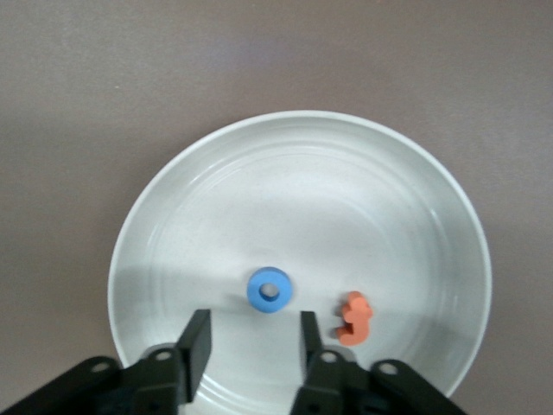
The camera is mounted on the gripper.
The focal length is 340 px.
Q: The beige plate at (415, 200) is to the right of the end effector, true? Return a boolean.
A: true
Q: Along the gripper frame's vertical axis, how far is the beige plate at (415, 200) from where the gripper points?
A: up 0.062 m
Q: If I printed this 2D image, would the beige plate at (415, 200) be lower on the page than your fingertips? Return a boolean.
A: false
